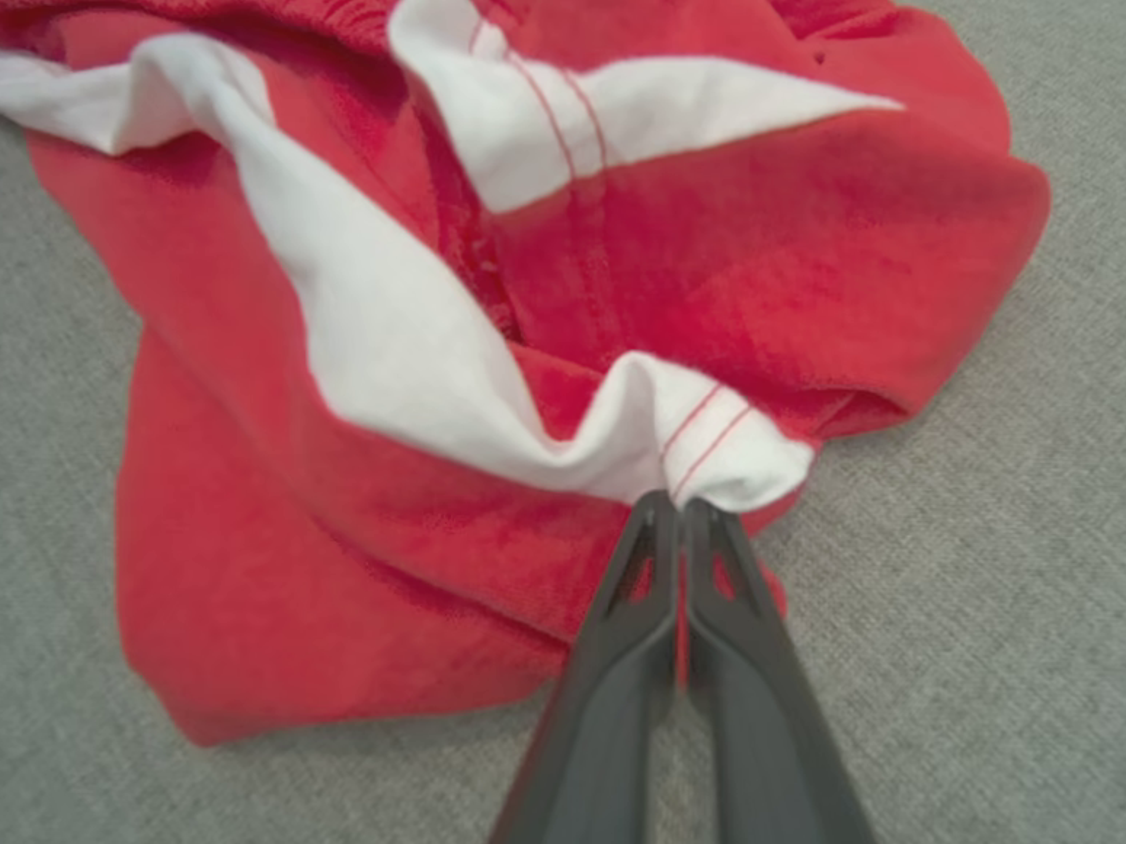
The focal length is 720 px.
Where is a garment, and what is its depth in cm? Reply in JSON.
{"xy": [684, 117], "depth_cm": 10.1}
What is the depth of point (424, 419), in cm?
9.1
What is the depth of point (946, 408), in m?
0.15
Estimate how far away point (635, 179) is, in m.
0.10
